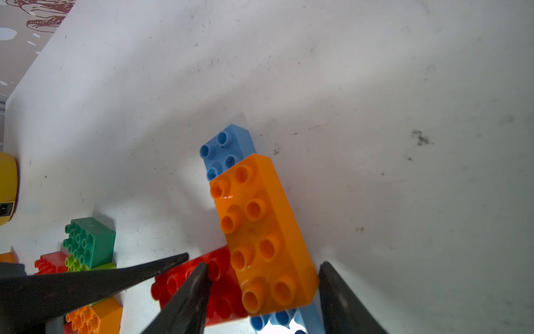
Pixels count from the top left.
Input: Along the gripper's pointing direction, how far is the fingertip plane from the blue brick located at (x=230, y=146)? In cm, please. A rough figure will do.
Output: 5 centimetres
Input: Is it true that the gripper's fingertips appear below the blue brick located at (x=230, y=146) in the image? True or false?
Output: true
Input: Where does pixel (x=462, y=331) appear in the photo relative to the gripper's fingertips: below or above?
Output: below
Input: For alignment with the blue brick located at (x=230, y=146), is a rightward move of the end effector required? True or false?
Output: false
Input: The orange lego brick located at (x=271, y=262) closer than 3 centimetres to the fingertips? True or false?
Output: true
